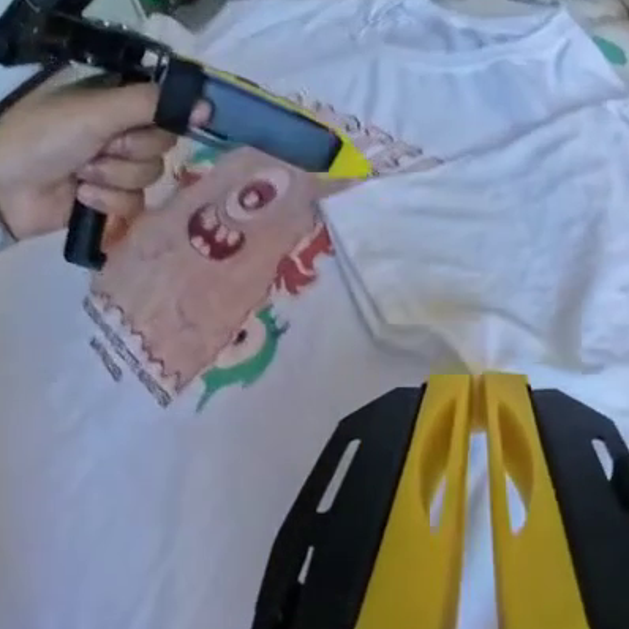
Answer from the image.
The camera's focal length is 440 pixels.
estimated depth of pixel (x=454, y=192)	0.224 m
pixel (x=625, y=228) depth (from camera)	0.179 m
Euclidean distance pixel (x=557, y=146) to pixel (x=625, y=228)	0.068 m
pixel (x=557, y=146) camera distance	0.219 m
